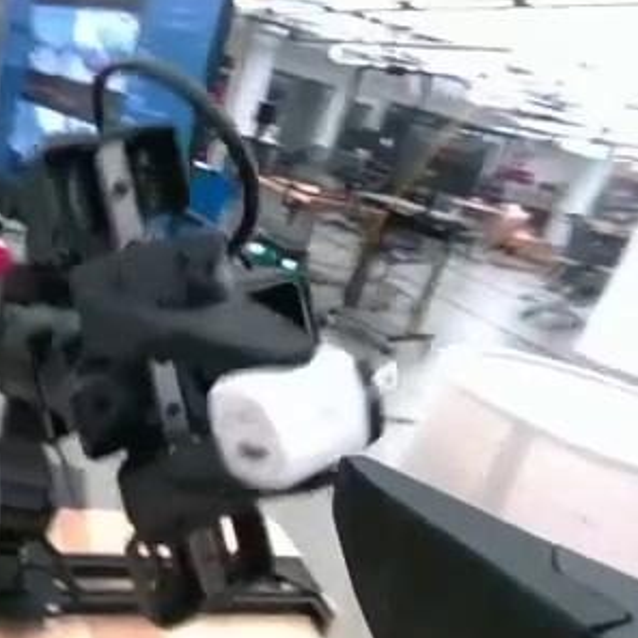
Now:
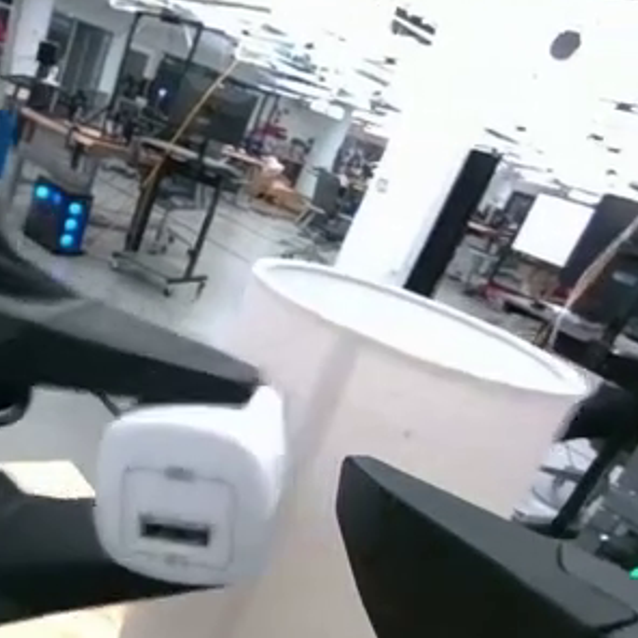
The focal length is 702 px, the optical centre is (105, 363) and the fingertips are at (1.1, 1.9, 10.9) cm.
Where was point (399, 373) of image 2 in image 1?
[575, 462]
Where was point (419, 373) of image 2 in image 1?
[590, 464]
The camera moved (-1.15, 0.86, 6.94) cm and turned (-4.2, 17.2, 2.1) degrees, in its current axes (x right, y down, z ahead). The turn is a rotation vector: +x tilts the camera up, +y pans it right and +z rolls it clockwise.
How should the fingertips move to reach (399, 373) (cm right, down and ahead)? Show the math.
In image 1: (575, 462)
Lens distortion: small
Corrected for the turn = (575, 462) rotated by (4.2, -17.2, -2.1) degrees = (314, 389)
Parallax in x = 314 - 399 = -85 px
Pixels from centre = 314 - 105 = 209 px
Depth = (focal length * move right - pixels from centre * move ahead) / parallax = (702 * (-1.15) - 209 * 6.94) / (-85) = (-807.3 - 1450.46) / (-85) = -2257.76 / (-85) = 26.6 cm
Right of the camera = (x - centre x) * depth / focal length = (399 - 105) * 26.6 / 702 = 11.1 cm
Down from the camera = (y - centre y) * depth / focal length = (373 - 363) * 26.6 / 702 = 0.4 cm
From the fingertips = (right, down, depth) - fingertips = (11.1, 0.4, 26.6) - (1.1, 1.9, 10.9) = (10.0, -1.5, 15.7) cm
Would the fingertips close on that exact spot? no
